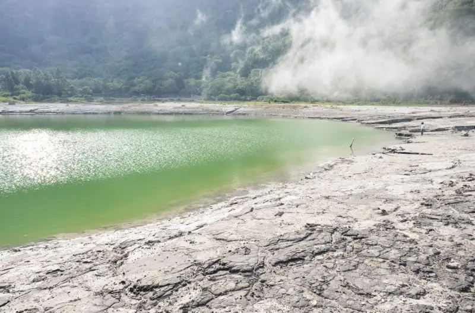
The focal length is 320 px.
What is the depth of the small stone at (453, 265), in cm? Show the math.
Opposite edges: (446, 265), (459, 265)
Physical span ≈ 36.4 cm
Apparent span = 459 - 446 = 13 px
Depth = focal length * physical span / apparent span = 320 * 36.4 / 13 = 896.0 cm
